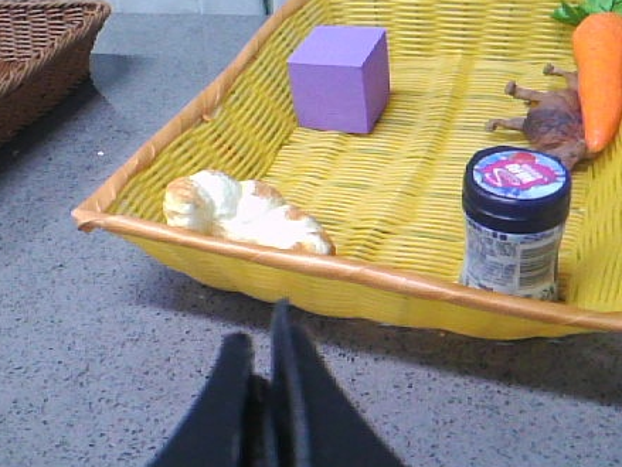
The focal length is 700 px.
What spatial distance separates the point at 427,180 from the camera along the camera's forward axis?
483 mm

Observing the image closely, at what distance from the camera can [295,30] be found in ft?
1.92

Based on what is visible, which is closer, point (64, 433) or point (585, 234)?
point (64, 433)

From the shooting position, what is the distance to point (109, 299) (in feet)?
1.35

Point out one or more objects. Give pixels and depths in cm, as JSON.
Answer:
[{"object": "purple block", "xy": [337, 77], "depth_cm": 50.6}, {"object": "yellow basket", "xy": [216, 254], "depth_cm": 34.4}, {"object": "toy carrot", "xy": [602, 68], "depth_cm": 48.0}, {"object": "dark-lidded jar", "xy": [515, 222], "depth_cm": 32.7}]

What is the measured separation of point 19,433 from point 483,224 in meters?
0.24

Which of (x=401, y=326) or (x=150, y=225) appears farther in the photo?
(x=401, y=326)

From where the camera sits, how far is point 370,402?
1.125 feet

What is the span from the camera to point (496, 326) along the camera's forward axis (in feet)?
1.10

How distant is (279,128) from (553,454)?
1.020 ft

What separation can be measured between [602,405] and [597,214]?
130 mm

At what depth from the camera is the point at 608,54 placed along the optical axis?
48.7 cm

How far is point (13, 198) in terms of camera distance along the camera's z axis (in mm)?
509

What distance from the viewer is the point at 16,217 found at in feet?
1.61

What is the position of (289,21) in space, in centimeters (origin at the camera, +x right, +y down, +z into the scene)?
(-1.8, -17.9, 58.3)

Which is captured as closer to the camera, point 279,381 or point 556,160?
point 279,381

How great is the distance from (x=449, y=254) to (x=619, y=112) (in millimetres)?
149

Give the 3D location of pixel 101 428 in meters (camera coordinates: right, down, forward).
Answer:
(-0.101, 0.094, 0.337)
